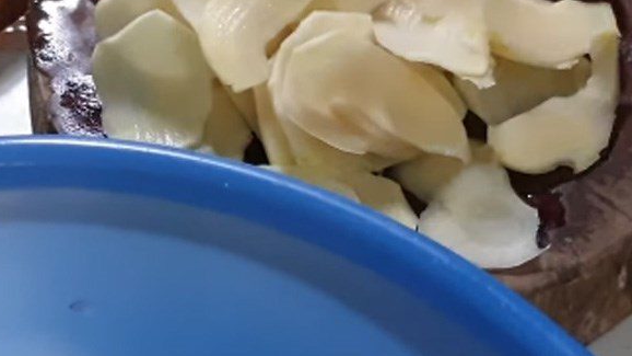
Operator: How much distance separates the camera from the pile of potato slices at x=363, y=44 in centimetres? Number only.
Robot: 75.1
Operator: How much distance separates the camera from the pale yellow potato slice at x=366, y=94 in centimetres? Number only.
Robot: 74.3
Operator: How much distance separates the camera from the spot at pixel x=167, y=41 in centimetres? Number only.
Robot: 77.3
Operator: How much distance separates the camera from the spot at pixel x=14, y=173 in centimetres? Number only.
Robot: 61.0
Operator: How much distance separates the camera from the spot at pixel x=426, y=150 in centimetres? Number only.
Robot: 73.7
